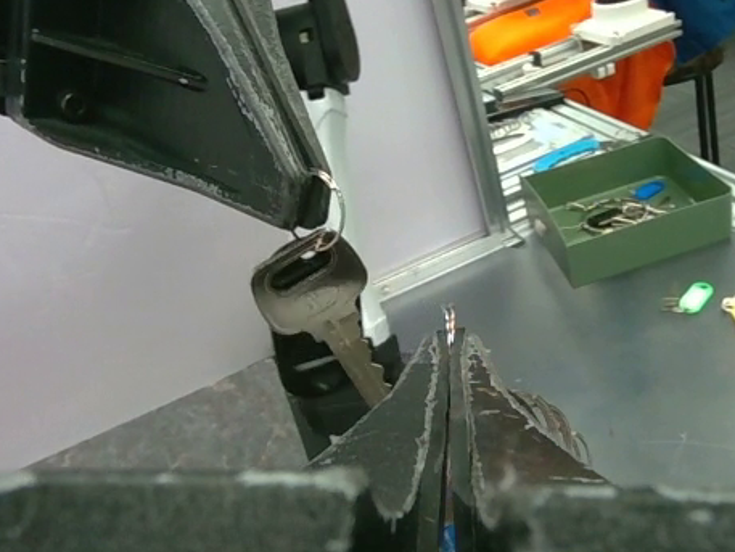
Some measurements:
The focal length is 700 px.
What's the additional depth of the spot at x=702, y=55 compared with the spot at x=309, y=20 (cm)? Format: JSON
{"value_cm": 98.3}
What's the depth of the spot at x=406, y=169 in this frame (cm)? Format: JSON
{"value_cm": 83.2}
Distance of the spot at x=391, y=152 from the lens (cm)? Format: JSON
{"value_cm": 81.7}
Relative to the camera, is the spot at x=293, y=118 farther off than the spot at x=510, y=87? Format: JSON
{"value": false}
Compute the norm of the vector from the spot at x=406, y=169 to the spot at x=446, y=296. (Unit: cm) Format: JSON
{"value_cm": 16.0}
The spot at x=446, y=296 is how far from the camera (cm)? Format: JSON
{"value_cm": 81.7}
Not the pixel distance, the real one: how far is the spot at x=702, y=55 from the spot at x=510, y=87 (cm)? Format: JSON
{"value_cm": 56.0}
